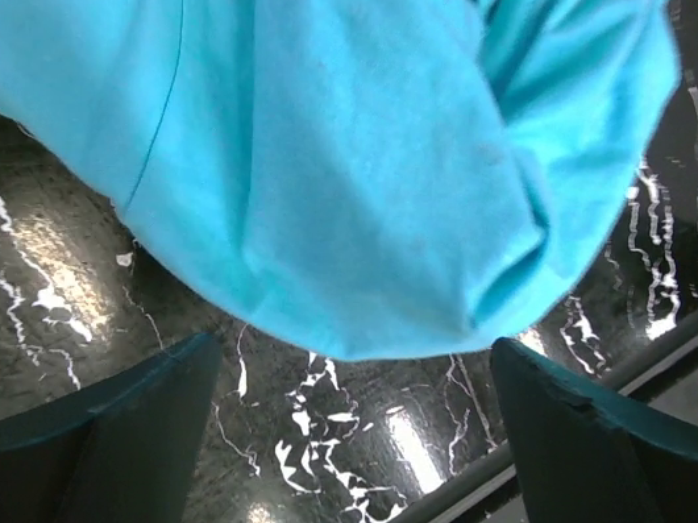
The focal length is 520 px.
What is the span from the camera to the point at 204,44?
0.160m

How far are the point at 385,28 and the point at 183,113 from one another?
67 millimetres

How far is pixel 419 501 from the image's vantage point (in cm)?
28.5

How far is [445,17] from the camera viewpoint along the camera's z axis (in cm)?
14.6

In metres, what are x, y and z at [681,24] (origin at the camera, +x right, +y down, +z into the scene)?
(0.169, -0.121, 0.260)

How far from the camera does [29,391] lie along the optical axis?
20.2cm

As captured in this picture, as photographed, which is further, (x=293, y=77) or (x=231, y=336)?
(x=231, y=336)

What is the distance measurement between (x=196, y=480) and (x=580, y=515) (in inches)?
7.57

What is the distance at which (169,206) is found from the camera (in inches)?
6.57

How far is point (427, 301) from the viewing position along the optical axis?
16.7cm

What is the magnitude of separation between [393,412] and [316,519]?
0.070m

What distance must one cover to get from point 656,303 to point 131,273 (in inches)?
11.60

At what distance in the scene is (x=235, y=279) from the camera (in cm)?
17.8

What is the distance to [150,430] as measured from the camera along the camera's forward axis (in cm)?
10.3

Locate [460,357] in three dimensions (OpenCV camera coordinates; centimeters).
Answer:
(5.9, 5.1, 26.8)

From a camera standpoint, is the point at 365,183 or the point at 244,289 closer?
the point at 365,183

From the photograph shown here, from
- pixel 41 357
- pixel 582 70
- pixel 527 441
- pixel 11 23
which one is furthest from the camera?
pixel 41 357

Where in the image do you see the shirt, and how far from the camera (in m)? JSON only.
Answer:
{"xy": [333, 136], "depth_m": 0.151}
